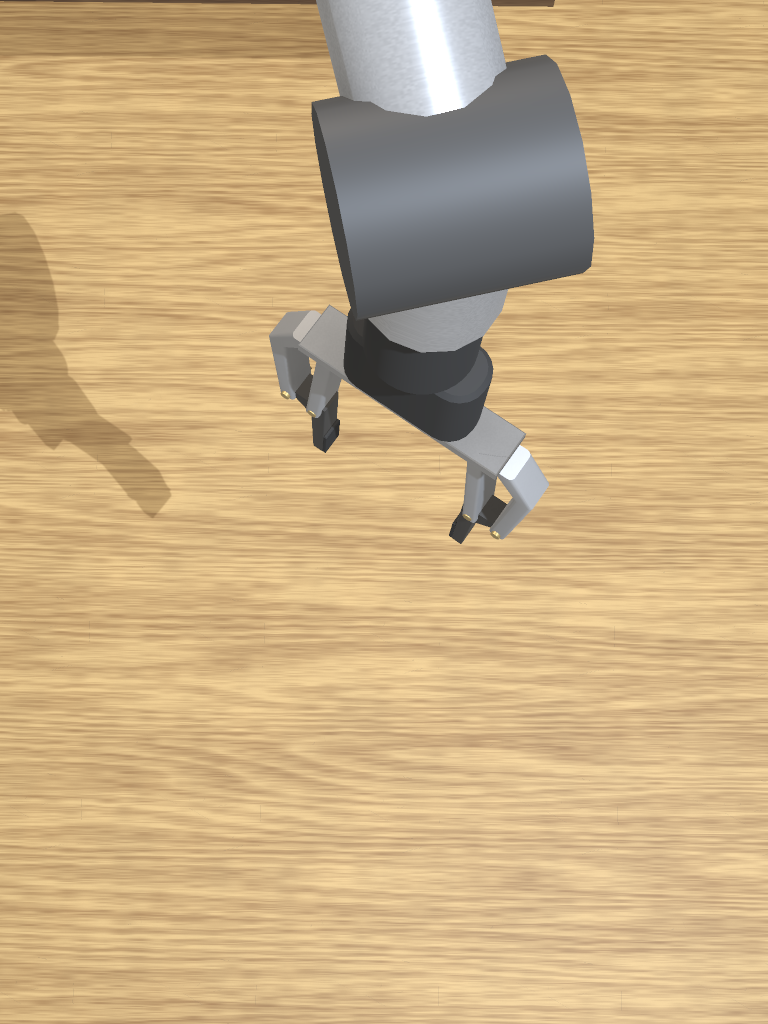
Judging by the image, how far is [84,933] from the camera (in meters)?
1.673

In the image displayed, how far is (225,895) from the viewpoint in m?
1.681

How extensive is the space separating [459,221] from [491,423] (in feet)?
0.651

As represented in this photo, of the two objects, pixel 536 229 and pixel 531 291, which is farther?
pixel 531 291

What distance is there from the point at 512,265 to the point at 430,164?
0.042 meters

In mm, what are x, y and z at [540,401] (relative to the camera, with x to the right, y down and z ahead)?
(163, -115, 1786)

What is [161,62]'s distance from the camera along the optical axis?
1.863 m

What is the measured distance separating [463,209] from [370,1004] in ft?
4.203

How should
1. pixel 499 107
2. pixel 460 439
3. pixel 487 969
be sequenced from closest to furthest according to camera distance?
pixel 499 107, pixel 460 439, pixel 487 969

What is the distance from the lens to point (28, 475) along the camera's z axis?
5.799 feet

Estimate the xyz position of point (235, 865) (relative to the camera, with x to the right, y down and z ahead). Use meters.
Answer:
(-0.146, 0.349, 1.687)

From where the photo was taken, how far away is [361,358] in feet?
2.209

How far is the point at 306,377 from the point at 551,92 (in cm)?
28.8

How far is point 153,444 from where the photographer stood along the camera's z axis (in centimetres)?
177.5

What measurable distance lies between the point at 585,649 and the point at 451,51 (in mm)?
1264

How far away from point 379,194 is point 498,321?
130.5 centimetres

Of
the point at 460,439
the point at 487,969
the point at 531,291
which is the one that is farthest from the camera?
the point at 531,291

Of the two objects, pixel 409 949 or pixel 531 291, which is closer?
pixel 409 949

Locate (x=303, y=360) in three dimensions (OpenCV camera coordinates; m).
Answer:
(-0.036, -0.068, 0.766)

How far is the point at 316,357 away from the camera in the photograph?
709mm

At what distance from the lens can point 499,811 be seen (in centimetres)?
169.9

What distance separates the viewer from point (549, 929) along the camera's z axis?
167.5 centimetres
